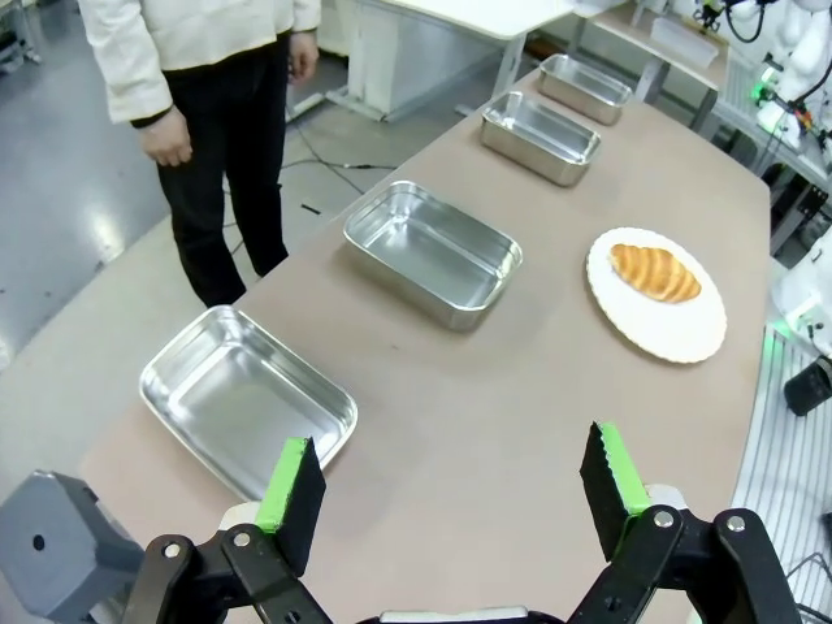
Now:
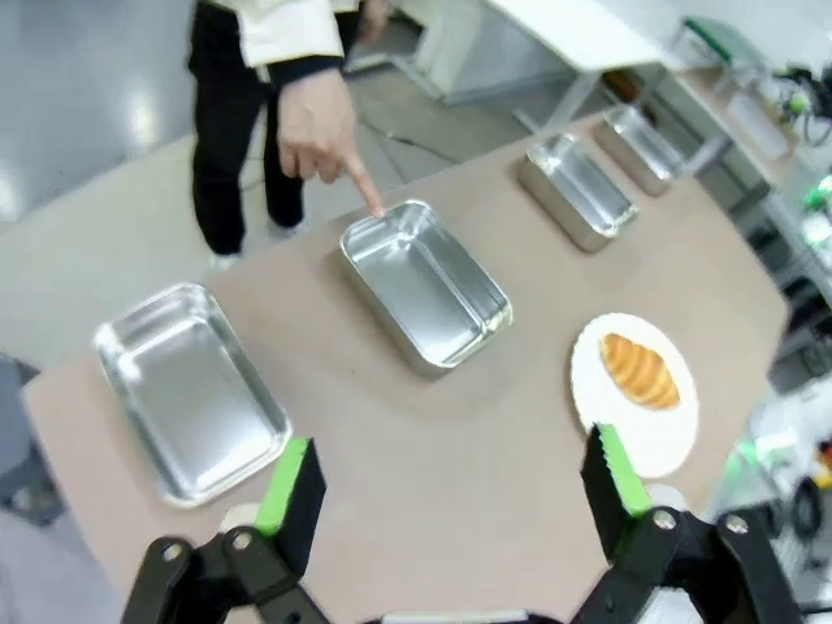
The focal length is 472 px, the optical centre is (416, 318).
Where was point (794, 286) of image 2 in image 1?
[771, 176]
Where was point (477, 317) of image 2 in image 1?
[490, 268]
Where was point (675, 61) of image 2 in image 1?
[588, 9]
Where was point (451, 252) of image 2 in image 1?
[447, 216]
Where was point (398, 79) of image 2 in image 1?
[338, 113]
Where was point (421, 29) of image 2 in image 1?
[347, 59]
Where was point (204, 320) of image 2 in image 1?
[238, 343]
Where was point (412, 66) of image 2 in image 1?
[347, 97]
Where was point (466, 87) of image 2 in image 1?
[403, 100]
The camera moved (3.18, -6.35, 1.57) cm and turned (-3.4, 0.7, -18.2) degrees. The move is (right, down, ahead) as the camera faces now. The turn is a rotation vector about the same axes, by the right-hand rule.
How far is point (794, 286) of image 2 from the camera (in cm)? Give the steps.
Same point in image 1: (771, 176)
Lens distortion: too large to triangulate
Depth ~ 179.7 cm
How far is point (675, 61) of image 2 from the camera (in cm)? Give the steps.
Same point in image 1: (588, 9)
Lens distortion: too large to triangulate
Depth ~ 144.6 cm
